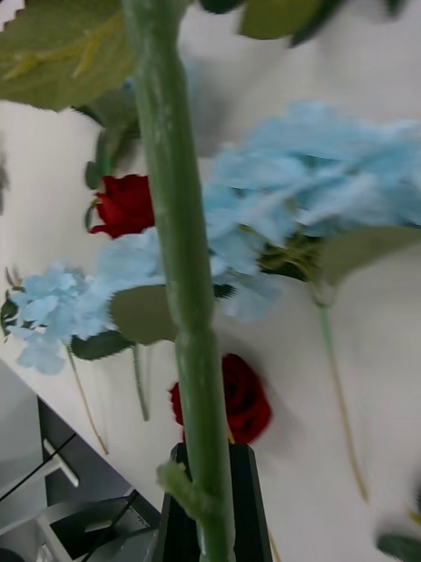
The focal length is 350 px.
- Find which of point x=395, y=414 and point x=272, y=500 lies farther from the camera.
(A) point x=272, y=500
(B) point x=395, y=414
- (A) point x=272, y=500
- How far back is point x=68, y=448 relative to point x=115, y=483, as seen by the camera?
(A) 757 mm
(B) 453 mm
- (B) 453 mm
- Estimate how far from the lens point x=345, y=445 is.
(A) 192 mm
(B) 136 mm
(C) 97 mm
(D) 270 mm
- (D) 270 mm
